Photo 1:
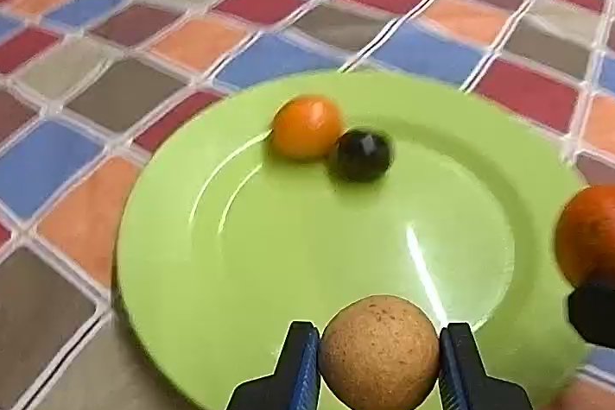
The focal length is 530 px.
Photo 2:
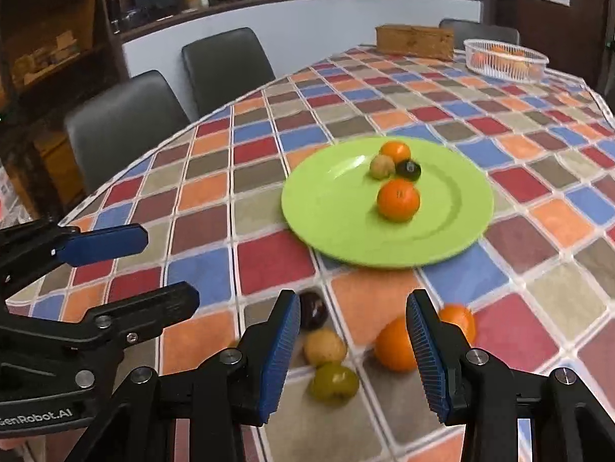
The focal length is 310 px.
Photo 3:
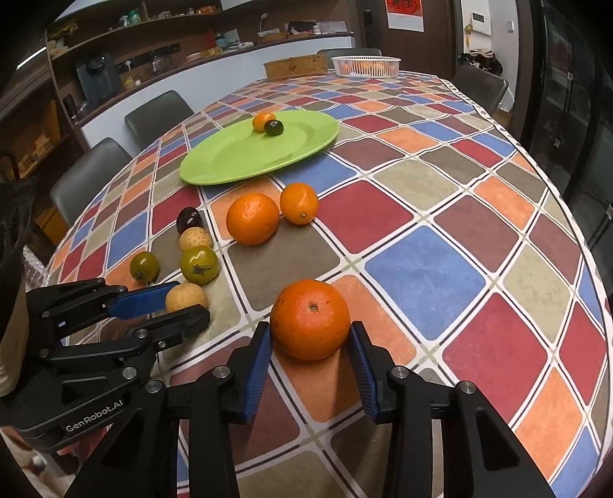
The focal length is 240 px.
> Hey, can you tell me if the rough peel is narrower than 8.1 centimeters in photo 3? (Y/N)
Y
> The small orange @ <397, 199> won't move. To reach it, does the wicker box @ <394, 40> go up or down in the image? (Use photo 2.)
down
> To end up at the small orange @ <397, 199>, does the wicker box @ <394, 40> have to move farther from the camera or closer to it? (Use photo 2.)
closer
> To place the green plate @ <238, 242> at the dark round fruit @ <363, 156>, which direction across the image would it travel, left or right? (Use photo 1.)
right
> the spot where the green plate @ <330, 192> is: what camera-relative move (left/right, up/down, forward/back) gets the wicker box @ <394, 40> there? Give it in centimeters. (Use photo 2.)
left by 15.7 centimeters, down by 53.4 centimeters and back by 54.8 centimeters
